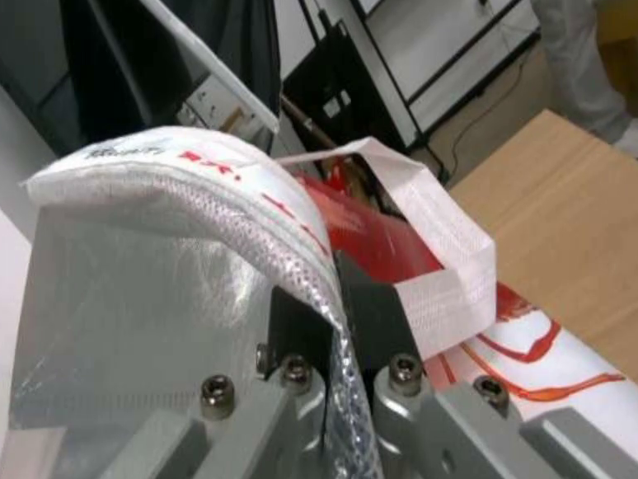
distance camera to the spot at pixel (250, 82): 1.21 m
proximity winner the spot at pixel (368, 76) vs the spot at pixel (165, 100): the spot at pixel (165, 100)
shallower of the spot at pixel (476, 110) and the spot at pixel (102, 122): the spot at pixel (102, 122)
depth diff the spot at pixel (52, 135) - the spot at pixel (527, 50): -1.88 m
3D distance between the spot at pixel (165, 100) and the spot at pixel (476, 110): 2.12 m
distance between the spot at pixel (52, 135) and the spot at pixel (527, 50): 2.76 m
